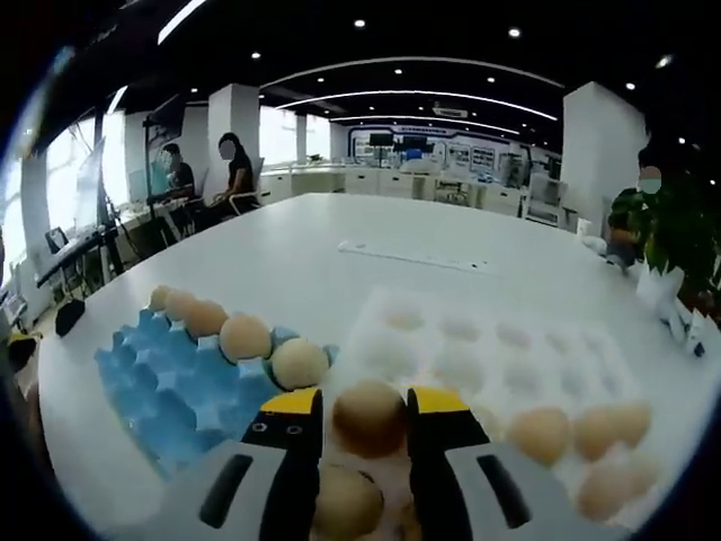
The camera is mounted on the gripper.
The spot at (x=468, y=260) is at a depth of 400 mm.
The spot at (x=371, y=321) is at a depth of 200 mm.
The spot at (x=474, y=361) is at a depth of 159 mm.
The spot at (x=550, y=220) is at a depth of 2008 mm.
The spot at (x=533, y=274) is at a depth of 362 mm.
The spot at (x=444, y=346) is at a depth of 175 mm.
